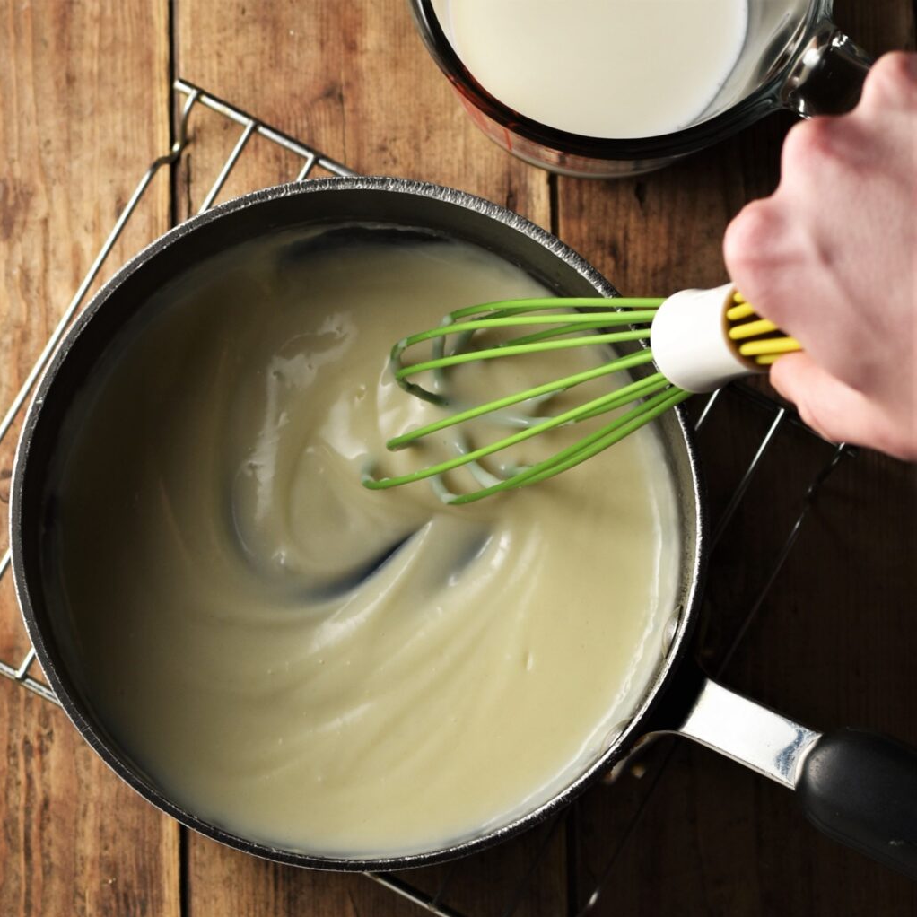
Query: In three-dimensional space, how far apart are the whisk at column 660, row 323 and the spot at column 310, row 99? Roughly is fine.
Result: 188 millimetres
Query: What's the depth to the whisk at column 660, row 323? Roughly is fine.
Result: 379 millimetres
Query: What's the camera depth reading for the spot at column 167, row 541? Roughly is fine.
Result: 493 millimetres
Query: Checking: how far is the spot at column 606, row 682 from my camera right now? Roughly is fine.
Result: 482 millimetres
